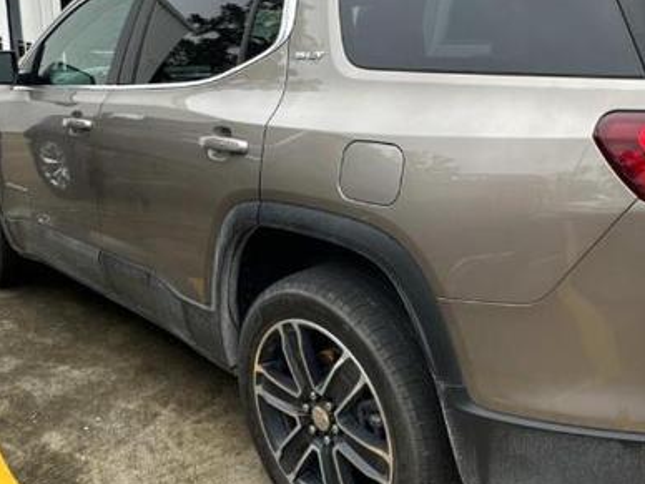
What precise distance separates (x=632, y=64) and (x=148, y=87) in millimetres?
1787

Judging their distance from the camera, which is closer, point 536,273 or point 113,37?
point 536,273

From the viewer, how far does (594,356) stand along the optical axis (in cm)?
145

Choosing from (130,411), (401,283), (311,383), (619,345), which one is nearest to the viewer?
(619,345)

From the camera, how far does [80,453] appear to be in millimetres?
2725

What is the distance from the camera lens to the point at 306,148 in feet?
6.16

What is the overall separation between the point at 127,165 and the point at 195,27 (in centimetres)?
57

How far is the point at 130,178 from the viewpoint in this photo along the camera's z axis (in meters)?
2.68

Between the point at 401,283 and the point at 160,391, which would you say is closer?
the point at 401,283

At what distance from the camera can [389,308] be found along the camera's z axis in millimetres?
1864

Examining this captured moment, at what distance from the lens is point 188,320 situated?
8.57 feet

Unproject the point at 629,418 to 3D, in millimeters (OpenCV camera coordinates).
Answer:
(659, 373, 1456)

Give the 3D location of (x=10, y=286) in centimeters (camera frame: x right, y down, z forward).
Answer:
(-175, 23, 436)

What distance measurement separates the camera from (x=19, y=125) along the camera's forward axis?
349 cm

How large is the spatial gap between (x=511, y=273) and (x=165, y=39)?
1.73 metres

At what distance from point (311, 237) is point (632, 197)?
35.7 inches

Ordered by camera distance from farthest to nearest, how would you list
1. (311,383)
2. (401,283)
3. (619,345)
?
1. (311,383)
2. (401,283)
3. (619,345)

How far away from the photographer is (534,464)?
161 centimetres

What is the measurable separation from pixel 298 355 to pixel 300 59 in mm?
857

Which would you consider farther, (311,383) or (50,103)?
(50,103)

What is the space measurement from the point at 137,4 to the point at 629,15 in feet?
6.96

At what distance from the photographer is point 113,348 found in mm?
3529

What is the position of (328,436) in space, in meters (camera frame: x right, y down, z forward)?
(0.03, 0.54, 2.07)
